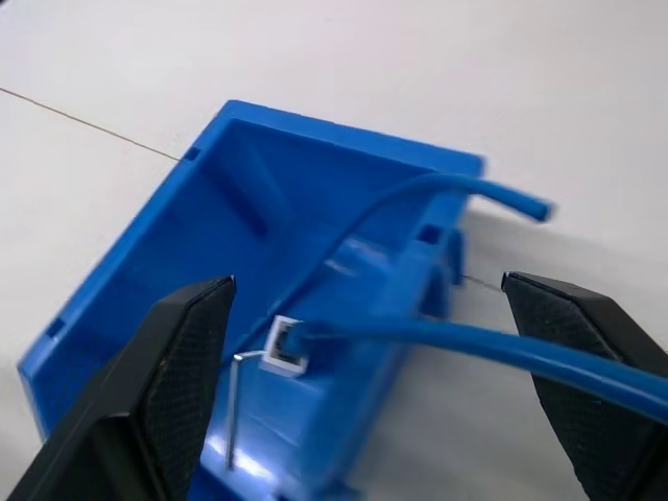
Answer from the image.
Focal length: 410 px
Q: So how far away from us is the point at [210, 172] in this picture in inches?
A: 7.3 inches
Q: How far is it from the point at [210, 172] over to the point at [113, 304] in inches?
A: 2.7 inches
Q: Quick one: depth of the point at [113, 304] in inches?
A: 6.6 inches
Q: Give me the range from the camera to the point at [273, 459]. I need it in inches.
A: 7.2 inches
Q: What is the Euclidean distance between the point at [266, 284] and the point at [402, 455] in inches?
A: 4.2 inches
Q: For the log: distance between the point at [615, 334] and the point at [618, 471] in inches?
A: 0.8 inches
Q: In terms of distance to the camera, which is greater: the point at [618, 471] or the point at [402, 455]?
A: the point at [402, 455]
